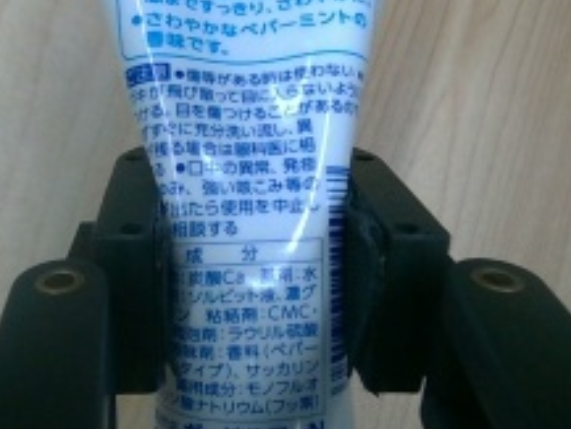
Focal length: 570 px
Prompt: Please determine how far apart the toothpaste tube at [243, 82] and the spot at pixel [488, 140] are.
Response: approximately 9.0 cm

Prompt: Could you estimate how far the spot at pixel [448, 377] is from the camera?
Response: approximately 7.9 cm

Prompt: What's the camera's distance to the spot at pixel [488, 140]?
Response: approximately 15.6 cm

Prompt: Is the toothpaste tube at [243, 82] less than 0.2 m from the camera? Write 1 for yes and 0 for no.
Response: 1

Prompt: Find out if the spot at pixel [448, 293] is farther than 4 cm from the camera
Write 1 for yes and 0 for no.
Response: 1

